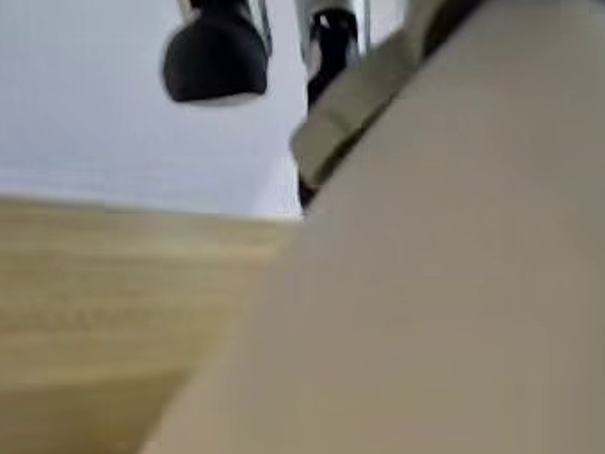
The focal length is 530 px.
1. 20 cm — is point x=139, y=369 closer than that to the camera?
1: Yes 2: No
1
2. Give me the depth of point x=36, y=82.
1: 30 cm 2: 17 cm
2
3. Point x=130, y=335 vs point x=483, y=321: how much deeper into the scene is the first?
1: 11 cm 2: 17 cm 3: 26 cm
1
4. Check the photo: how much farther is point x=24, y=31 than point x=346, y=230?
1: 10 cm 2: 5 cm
1
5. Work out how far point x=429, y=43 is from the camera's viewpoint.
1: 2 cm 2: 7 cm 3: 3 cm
2
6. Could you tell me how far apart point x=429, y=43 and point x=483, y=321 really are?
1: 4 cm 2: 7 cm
1
